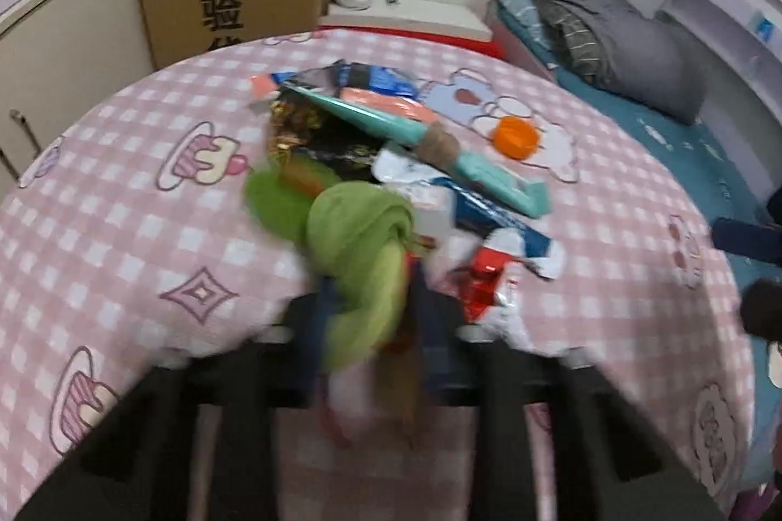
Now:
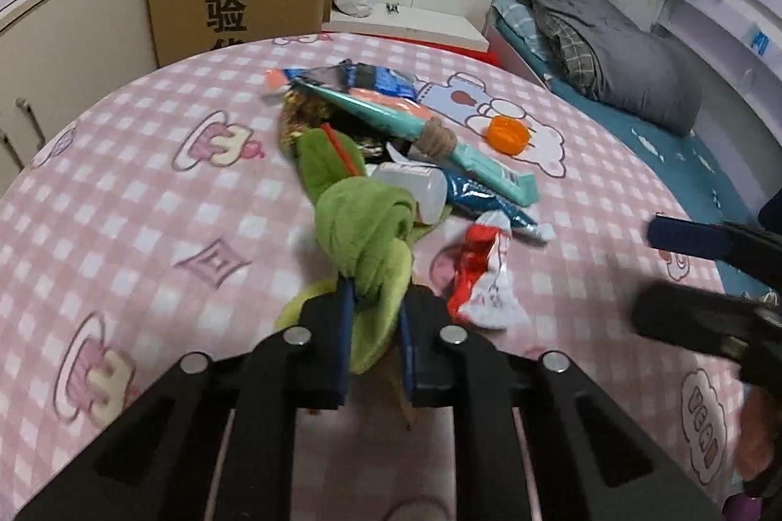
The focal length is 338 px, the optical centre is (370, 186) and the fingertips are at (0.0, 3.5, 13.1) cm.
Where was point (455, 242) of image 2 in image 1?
[462, 263]
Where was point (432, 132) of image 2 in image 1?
[434, 140]
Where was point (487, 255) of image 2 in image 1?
[495, 286]
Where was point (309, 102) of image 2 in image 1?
[298, 112]
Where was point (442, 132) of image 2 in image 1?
[445, 139]
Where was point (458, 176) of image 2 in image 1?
[462, 188]
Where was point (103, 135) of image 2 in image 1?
[87, 153]
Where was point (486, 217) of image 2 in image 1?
[496, 239]
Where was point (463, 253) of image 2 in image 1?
[470, 278]
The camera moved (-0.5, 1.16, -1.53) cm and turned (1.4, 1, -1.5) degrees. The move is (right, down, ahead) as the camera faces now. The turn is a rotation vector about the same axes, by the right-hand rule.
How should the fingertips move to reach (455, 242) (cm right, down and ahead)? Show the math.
Same point in image 1: (462, 263)
Lens distortion: small
With the camera's turn undone = (462, 263) rotated by (-1.4, -1, 1.5) degrees = (454, 274)
Disparity in y = 274 - 242 = 32 px
Pixels from centre = 274 - 186 = 88 px
Depth = (focal length * move down - pixels from centre * move ahead) / disparity = (338 * 1.16 - 88 * (-1.53)) / 32 = (392.08 - (-134.64)) / 32 = 526.72 / 32 = 16.5 cm
Right of the camera ~ 4.3 cm
Down from the camera ~ 2.8 cm
From the fingertips = (right, down, depth) - fingertips = (4.3, 2.8, 16.5) - (0.0, 3.5, 13.1) = (4.3, -0.7, 3.4) cm
If I closed now, would that point be between the fingertips? no
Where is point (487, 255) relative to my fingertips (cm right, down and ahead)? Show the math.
Same point in image 1: (495, 286)
Lens distortion: small
With the camera's turn undone = (495, 286) rotated by (-1.4, -1, 1.5) degrees = (487, 298)
Disparity in y = 298 - 255 = 43 px
Pixels from centre = 298 - 186 = 112 px
Depth = (focal length * move down - pixels from centre * move ahead) / disparity = (338 * 1.16 - 112 * (-1.53)) / 43 = (392.08 - (-171.36)) / 43 = 563.44 / 43 = 13.1 cm
Right of the camera ~ 4.8 cm
Down from the camera ~ 2.9 cm
From the fingertips = (right, down, depth) - fingertips = (4.8, 2.9, 13.1) - (0.0, 3.5, 13.1) = (4.8, -0.6, 0.0) cm
If I closed now, would that point be between the fingertips? maybe
